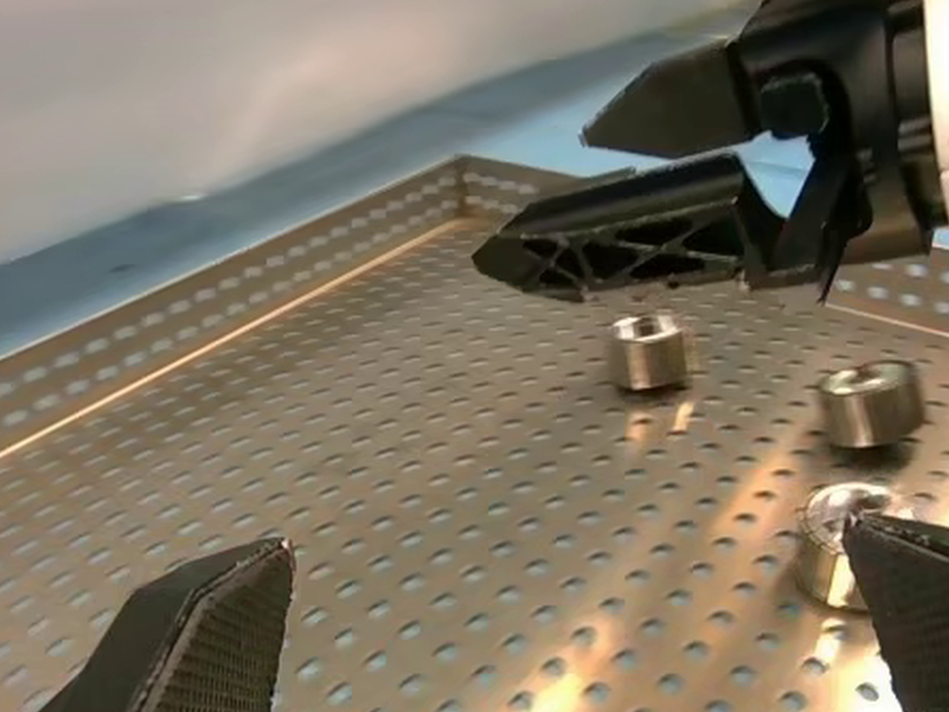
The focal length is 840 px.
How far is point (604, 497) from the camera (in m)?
0.304
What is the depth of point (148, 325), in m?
0.390
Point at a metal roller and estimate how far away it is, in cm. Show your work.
Position in the image: (875, 401)
Opposite edges: (824, 414), (923, 395)
Span in the image = sqrt((923 - 824)^2 + (414 - 395)^2) = 101 px
Real span: about 3.7 cm
Depth = focal length * real span / span in the image = 840 * 3.7 / 101 = 30.8 cm
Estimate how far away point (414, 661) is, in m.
0.249
